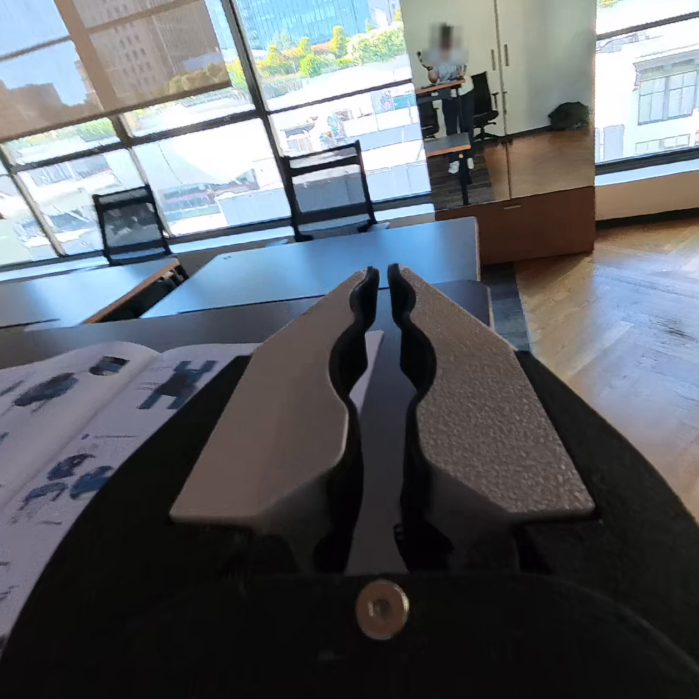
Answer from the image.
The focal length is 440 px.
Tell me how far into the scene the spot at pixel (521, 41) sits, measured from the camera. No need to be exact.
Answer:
2.0 m
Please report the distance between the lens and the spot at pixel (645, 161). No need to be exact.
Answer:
2.7 m
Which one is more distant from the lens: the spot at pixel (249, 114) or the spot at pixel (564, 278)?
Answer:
the spot at pixel (249, 114)
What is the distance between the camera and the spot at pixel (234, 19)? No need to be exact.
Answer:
2.8 m
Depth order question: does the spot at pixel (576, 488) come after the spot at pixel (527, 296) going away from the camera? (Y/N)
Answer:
N
